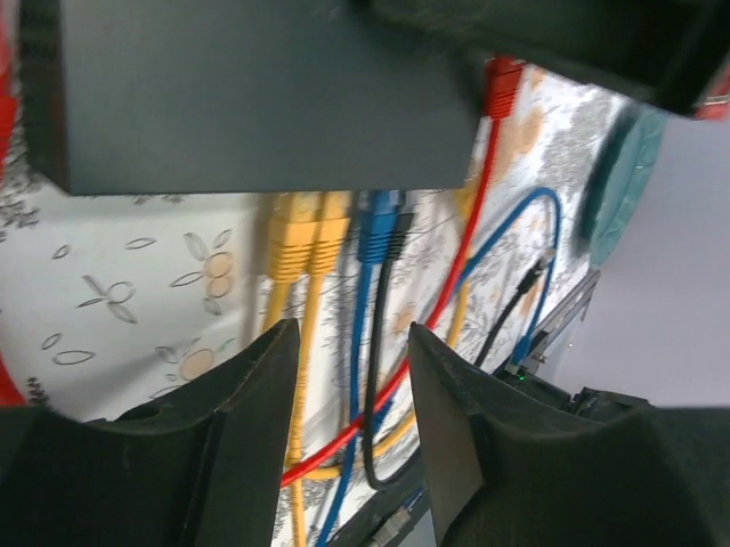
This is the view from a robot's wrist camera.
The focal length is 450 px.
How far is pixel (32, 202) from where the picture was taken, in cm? 10 centimeters
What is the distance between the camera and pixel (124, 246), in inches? 5 inches
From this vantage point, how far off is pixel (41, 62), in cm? 8 centimeters
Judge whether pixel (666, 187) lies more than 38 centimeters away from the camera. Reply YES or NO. YES
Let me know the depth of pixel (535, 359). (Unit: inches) 22 inches
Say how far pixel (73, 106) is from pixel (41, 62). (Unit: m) 0.01 meters
